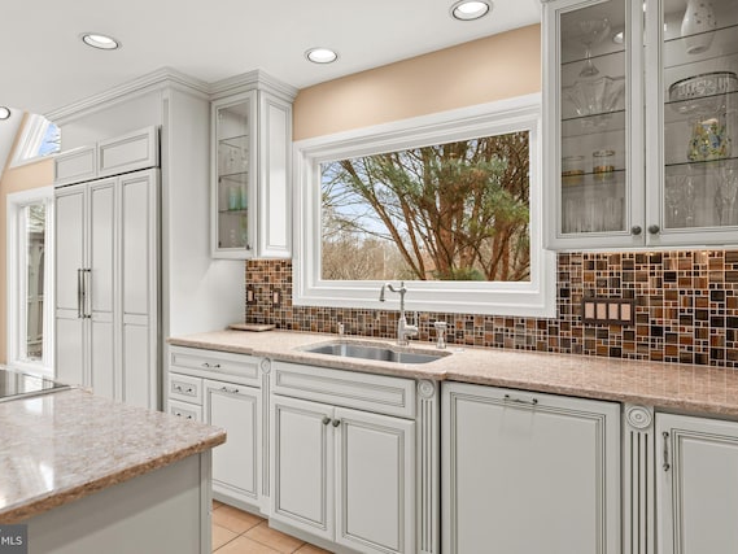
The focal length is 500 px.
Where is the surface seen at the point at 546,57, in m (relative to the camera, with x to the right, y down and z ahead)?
(0.73, -0.91, 2.09)

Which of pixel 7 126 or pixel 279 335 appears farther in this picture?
pixel 7 126

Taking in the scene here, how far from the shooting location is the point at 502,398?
189 cm

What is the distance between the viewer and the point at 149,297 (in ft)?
9.90

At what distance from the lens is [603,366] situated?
212cm

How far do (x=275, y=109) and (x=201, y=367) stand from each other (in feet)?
5.48

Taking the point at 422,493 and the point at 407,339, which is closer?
the point at 422,493

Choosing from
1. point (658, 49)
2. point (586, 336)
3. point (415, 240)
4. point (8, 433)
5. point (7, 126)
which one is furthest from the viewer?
point (7, 126)

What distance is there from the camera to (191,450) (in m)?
1.09

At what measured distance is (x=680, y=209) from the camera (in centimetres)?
188

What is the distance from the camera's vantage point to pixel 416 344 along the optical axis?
8.90ft

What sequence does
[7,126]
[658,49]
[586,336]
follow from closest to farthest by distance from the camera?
[658,49]
[586,336]
[7,126]

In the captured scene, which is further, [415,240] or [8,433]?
[415,240]

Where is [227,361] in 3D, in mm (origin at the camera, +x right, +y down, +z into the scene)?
(-767, 456, 2669)

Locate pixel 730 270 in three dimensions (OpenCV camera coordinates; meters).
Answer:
(1.47, -0.03, 2.07)

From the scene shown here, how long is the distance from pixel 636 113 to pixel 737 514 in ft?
4.59

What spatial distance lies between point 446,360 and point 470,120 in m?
1.29

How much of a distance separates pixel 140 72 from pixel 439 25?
5.89 feet

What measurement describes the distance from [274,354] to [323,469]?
581mm

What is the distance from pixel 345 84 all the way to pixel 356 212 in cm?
78

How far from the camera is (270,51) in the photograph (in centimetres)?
274

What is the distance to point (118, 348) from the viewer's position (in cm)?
318

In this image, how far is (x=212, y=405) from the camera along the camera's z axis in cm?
274
